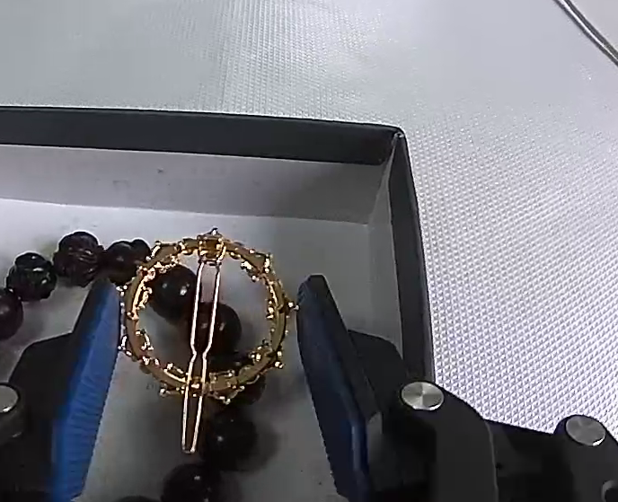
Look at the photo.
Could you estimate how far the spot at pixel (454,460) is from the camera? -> The camera sees the spot at pixel (454,460) at a depth of 7.2 cm.
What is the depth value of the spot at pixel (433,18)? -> The distance between the lens and the spot at pixel (433,18) is 22.8 cm.
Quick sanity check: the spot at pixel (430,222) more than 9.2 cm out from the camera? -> Yes.
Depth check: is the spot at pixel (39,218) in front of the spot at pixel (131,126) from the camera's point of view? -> No.
